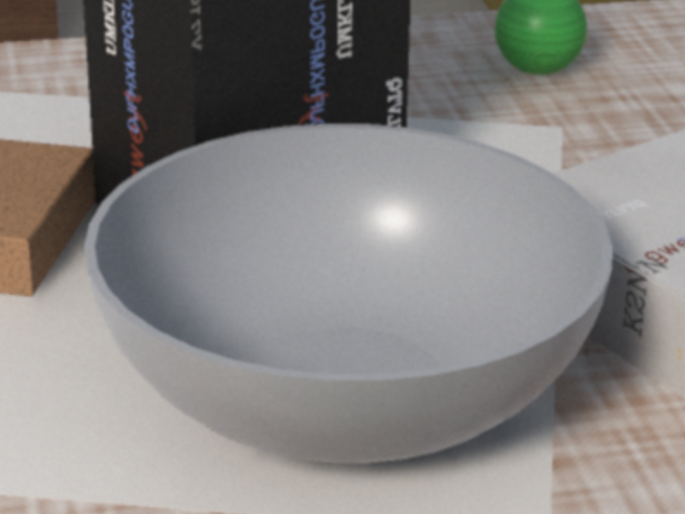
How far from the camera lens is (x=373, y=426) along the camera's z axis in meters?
0.49

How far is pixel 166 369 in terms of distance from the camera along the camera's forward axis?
49.8 cm

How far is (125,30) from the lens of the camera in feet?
2.04

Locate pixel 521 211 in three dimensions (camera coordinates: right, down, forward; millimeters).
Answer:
(58, -15, 591)

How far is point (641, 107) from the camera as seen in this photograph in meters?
0.76

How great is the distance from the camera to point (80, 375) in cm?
57.7

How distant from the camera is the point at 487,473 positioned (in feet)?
1.75

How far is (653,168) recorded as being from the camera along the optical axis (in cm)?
63.3

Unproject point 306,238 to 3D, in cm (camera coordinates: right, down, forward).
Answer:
(-1.2, -0.6, 61.2)

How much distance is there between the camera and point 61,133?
0.73 meters

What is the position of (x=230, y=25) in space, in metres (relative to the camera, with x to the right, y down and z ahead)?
(-0.037, -0.076, 0.595)

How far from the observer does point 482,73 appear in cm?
78.8
